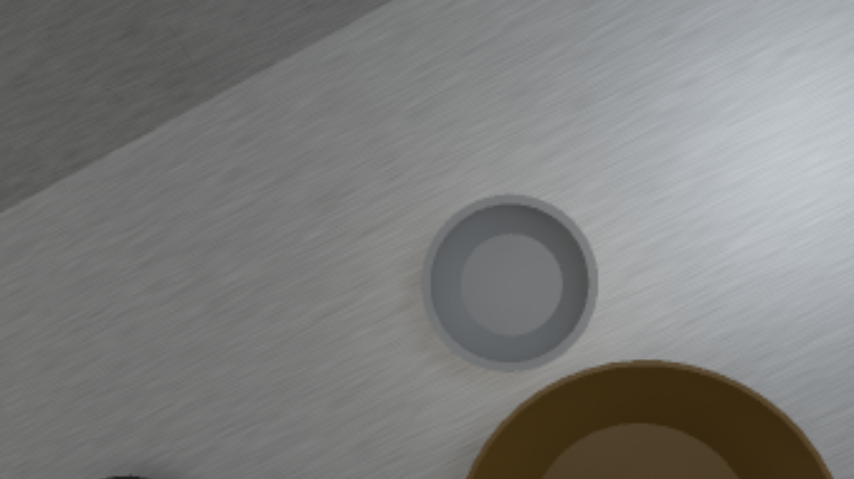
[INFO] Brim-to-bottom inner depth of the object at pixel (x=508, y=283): 1.8 cm
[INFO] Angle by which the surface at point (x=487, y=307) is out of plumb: 89°
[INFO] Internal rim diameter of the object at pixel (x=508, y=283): 7.8 cm
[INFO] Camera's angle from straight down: 10°
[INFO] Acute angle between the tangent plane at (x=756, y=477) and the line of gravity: 39°
